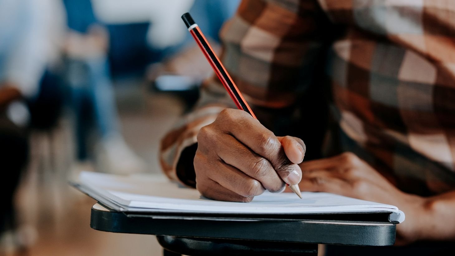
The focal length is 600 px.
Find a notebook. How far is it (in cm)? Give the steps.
Pixel: (195, 203)
Edges: (73, 183), (402, 212)
Apparent size = √((402 − 73)² + (212 − 183)²) = 330 px
True size ≈ 26.0 cm
Depth = focal length × true size ÷ apparent size = 600 × 26.0 ÷ 330 = 47.3 cm
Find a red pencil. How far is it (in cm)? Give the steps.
Pixel: (221, 72)
Edges: (184, 15), (300, 196)
Apparent size = √((300 − 184)² + (196 − 15)²) = 215 px
True size ≈ 18.3 cm
Depth = focal length × true size ÷ apparent size = 600 × 18.3 ÷ 215 = 51.1 cm
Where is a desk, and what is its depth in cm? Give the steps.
Pixel: (245, 233)
Edges: (90, 226), (395, 235)
Apparent size = √((395 − 90)² + (235 − 226)²) = 305 px
True size ≈ 21.8 cm
Depth = focal length × true size ÷ apparent size = 600 × 21.8 ÷ 305 = 42.9 cm
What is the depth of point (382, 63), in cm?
68.2
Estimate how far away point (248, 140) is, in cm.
46.5
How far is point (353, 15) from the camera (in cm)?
69.0
